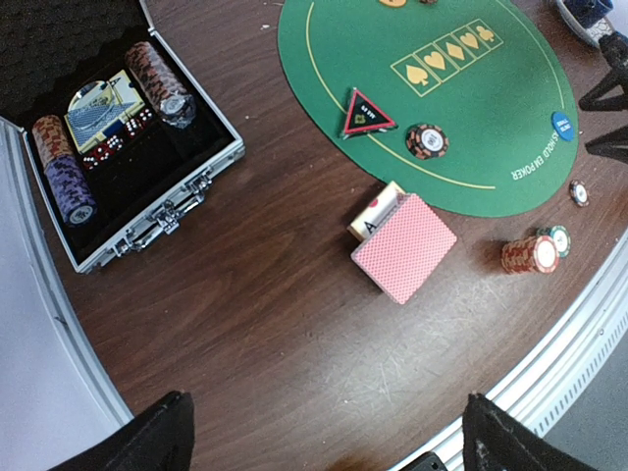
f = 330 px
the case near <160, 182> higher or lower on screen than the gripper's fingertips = higher
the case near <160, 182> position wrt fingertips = 6.1 inches to the left, 1.0 inches up, 8.5 inches forward
